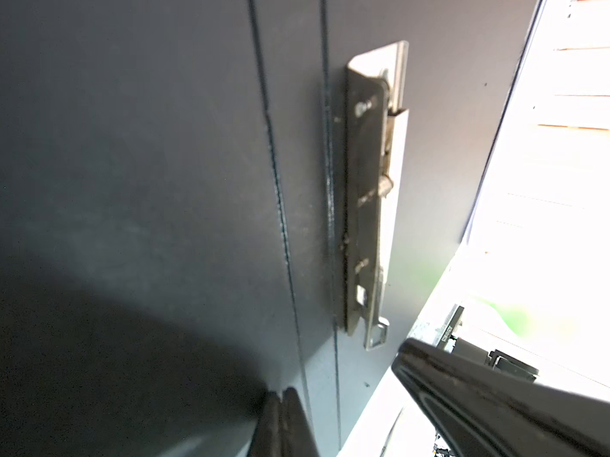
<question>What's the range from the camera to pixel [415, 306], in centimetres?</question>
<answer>22.9 centimetres</answer>
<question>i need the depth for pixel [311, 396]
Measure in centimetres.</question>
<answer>11.8 centimetres</answer>
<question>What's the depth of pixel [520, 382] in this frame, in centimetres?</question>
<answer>9.5 centimetres</answer>
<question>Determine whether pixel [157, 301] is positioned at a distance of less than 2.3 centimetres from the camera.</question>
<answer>No</answer>
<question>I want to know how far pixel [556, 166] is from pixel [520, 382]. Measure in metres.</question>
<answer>0.709 metres</answer>
